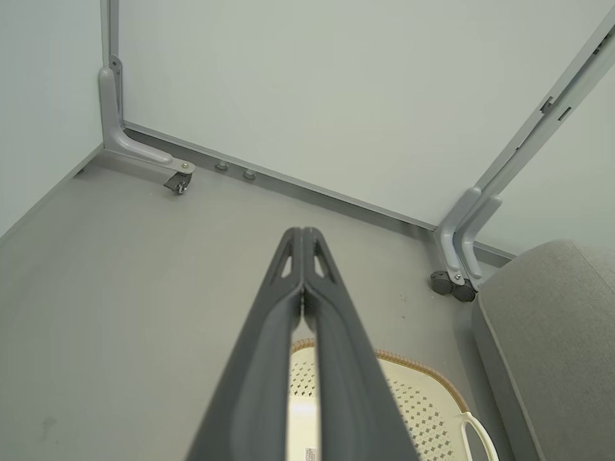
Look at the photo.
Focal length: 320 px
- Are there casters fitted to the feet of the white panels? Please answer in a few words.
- Yes, there are casters.
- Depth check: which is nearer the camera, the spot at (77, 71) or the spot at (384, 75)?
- Looks like the spot at (77, 71).
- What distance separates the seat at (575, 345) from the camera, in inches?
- Maybe 19.1 inches.
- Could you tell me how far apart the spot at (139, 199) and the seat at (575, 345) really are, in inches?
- Straight line: 34.8 inches.
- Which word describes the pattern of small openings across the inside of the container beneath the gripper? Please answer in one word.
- Perforated
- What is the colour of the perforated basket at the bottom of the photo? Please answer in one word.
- Cream
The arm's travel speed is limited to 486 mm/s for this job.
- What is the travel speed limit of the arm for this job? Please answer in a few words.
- 486 mm/s
